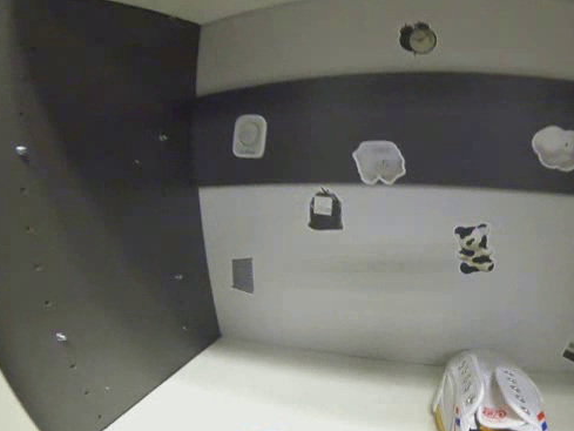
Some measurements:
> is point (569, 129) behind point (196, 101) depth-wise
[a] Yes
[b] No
b
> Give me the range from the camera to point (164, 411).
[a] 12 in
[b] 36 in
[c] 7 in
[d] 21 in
a
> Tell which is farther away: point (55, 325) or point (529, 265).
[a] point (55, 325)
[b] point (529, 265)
b
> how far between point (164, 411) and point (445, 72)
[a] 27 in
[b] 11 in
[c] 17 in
c
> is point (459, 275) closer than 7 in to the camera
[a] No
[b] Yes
a
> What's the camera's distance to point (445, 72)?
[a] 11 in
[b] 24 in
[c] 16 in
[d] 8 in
a
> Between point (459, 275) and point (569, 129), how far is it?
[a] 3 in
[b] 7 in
b
